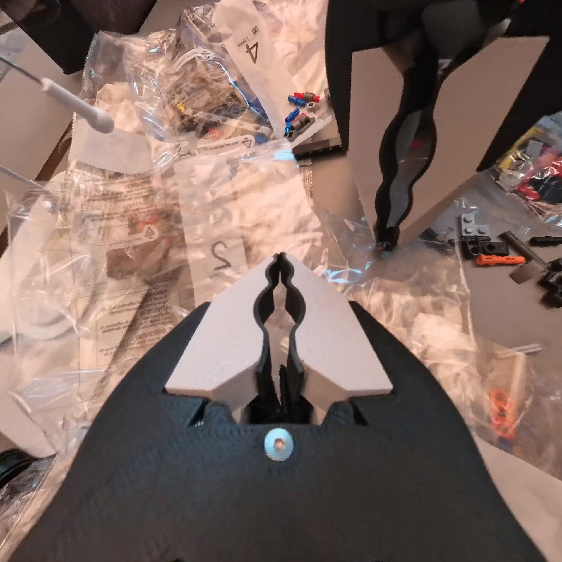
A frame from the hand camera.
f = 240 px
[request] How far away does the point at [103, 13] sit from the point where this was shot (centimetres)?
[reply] approximately 25 cm
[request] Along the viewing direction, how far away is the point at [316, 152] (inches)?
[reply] approximately 8 in
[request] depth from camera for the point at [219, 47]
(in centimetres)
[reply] approximately 22 cm
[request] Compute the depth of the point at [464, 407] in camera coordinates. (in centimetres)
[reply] approximately 14 cm
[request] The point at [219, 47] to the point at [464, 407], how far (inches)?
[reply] approximately 14 in
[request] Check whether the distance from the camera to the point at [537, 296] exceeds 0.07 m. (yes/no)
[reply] yes
